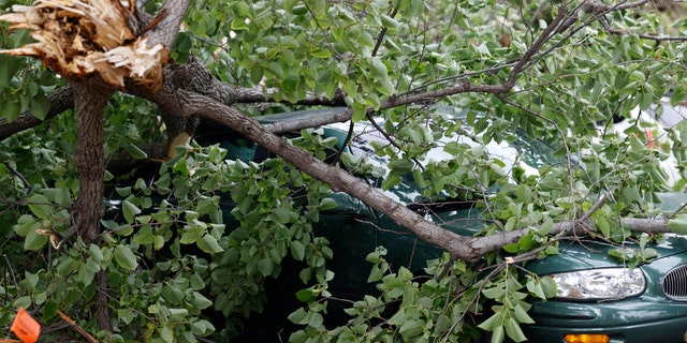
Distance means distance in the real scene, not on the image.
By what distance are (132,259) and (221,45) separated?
320 centimetres

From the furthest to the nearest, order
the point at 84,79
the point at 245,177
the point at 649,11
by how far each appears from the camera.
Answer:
1. the point at 649,11
2. the point at 245,177
3. the point at 84,79

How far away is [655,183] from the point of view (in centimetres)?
802

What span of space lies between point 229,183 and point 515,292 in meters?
1.90

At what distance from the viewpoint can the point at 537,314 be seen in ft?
23.8

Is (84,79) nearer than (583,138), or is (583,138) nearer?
(84,79)

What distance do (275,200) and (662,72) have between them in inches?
75.1

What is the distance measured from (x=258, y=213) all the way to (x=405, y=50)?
1.07 m

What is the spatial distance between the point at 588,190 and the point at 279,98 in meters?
1.51

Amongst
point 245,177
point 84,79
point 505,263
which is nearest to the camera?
point 84,79

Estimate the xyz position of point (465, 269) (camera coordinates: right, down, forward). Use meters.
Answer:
(0.50, 0.40, 7.13)

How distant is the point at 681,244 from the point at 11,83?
9.88 ft

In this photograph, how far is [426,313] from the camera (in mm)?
6994

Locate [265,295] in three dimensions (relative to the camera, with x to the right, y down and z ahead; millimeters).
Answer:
(-414, 659, 9249)

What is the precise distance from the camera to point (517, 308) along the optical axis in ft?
21.1

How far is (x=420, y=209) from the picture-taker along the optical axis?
869 centimetres

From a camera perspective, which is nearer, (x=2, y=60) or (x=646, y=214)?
(x=2, y=60)

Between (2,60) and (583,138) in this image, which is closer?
(2,60)

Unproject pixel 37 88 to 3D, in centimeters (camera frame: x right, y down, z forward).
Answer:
(-114, -31, 647)

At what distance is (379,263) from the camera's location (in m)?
7.60

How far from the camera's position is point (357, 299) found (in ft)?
29.0

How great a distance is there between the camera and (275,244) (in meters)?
8.29

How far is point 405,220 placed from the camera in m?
7.23
